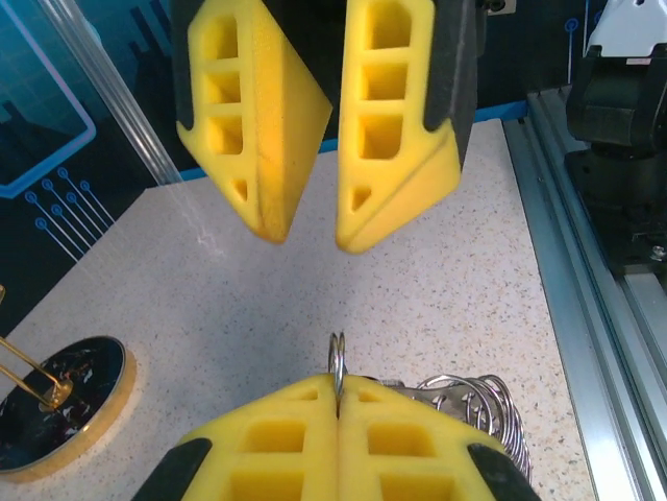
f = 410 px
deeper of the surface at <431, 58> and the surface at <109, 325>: The surface at <109, 325>
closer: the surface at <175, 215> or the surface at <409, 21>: The surface at <409, 21>
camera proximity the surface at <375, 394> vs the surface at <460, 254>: The surface at <375, 394>
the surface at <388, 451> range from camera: 7.2 centimeters
